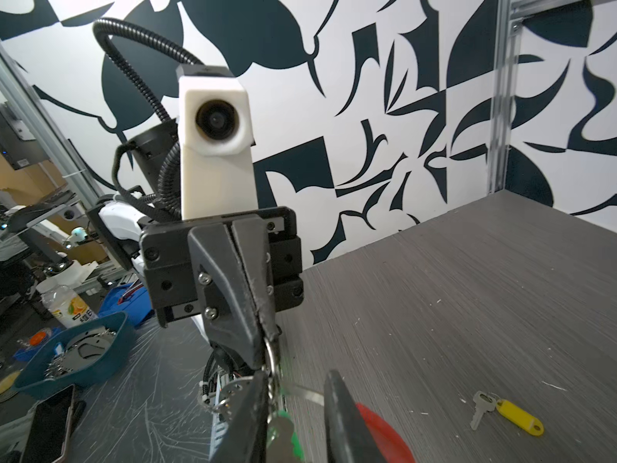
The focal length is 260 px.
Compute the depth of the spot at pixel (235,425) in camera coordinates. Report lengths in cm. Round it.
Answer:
It's about 7 centimeters away.
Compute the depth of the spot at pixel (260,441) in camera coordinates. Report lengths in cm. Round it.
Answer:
It's about 7 centimeters away.
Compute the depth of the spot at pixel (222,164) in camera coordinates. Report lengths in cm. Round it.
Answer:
It's about 16 centimeters away.
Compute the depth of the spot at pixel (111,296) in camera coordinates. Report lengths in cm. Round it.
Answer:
It's about 85 centimeters away.
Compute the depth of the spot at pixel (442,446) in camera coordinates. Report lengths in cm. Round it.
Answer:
It's about 34 centimeters away.
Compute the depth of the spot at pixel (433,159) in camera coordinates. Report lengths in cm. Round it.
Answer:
It's about 75 centimeters away.
